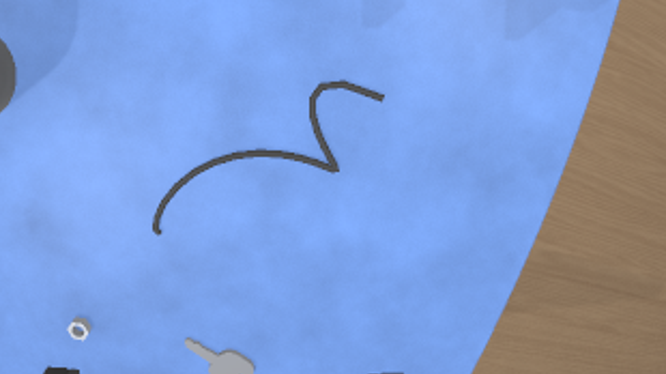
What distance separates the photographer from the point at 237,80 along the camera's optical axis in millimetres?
283

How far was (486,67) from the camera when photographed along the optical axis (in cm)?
28.9

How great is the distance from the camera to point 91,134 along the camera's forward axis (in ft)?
0.936

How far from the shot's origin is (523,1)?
27.8cm

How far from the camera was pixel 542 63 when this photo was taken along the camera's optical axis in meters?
0.290

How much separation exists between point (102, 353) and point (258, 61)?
213 millimetres

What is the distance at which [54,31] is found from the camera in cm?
26.4

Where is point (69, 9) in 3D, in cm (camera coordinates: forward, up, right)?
(26.2, 9.5, -13.5)

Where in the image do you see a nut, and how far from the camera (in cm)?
(76, 332), 32.3 cm

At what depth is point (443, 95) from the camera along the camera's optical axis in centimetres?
29.3

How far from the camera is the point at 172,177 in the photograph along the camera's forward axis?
0.976 ft

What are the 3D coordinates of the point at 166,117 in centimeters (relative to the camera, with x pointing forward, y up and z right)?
(28.6, 3.7, -8.7)

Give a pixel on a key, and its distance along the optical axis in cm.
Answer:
(224, 364), 33.7 cm
